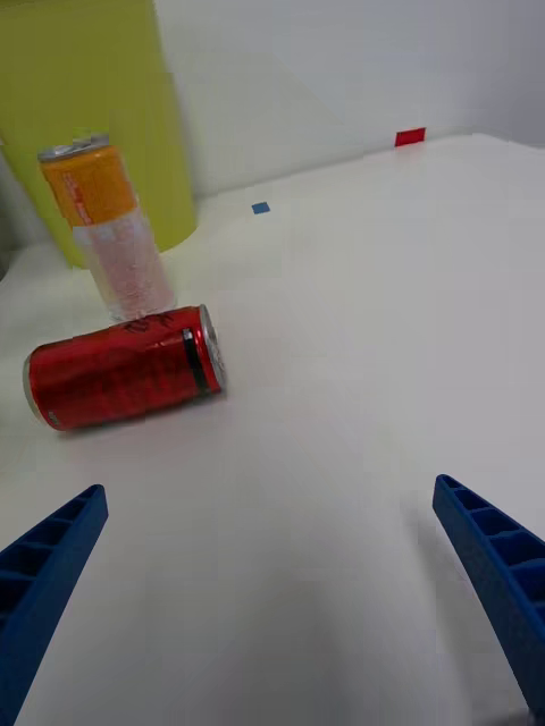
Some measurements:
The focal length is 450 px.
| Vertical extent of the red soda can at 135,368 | 53 mm |
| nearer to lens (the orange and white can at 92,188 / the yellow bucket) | the orange and white can |
